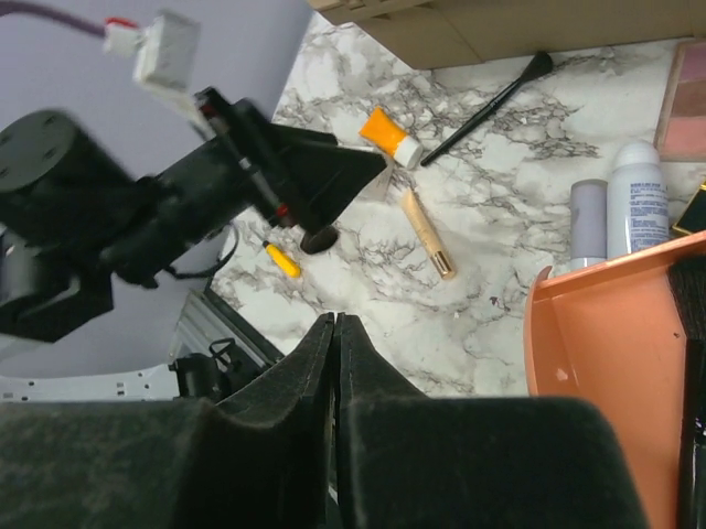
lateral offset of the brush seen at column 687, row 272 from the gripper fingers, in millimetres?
Best guess: 157 millimetres right.
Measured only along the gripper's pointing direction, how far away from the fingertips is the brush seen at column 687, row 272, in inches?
Roughly 1.6 inches.
